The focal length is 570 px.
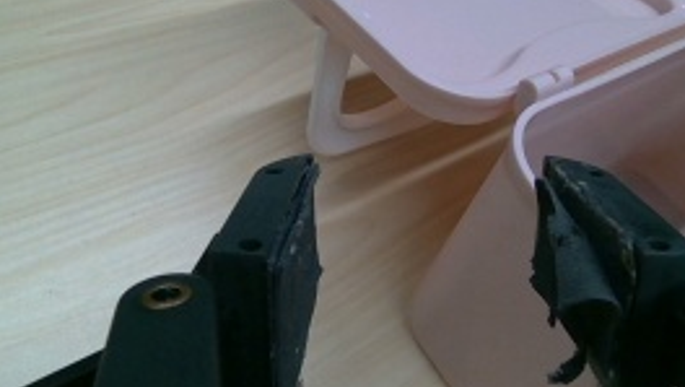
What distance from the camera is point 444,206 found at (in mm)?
306

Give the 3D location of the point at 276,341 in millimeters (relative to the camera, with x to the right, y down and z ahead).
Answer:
(-9, 20, 78)

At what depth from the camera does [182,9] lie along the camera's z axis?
0.35 meters

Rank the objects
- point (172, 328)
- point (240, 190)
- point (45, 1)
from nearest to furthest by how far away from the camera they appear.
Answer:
point (172, 328), point (240, 190), point (45, 1)

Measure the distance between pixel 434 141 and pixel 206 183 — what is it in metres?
0.13

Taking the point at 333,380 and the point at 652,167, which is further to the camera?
the point at 652,167

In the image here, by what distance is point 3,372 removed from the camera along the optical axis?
219 mm

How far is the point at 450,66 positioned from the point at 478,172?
0.11m

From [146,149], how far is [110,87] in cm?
4.7

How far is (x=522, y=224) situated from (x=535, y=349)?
4.7cm

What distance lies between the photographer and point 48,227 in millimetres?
255

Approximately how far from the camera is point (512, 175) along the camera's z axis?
0.16m

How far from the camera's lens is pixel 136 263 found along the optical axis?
9.97 inches

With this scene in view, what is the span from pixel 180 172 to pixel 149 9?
0.12 m

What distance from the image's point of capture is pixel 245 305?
0.08m

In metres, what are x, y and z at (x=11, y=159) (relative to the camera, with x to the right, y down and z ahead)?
(-0.153, -0.016, 0.270)

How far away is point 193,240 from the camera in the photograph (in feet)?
0.87

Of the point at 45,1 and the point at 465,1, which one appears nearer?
the point at 465,1

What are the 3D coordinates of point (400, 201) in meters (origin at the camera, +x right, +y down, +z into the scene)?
(0.032, 0.004, 0.302)

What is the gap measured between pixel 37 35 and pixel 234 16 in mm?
110

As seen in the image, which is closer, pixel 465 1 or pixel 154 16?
pixel 465 1

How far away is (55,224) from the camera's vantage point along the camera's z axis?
25.7cm

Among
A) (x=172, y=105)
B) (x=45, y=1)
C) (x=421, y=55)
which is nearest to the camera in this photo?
(x=421, y=55)
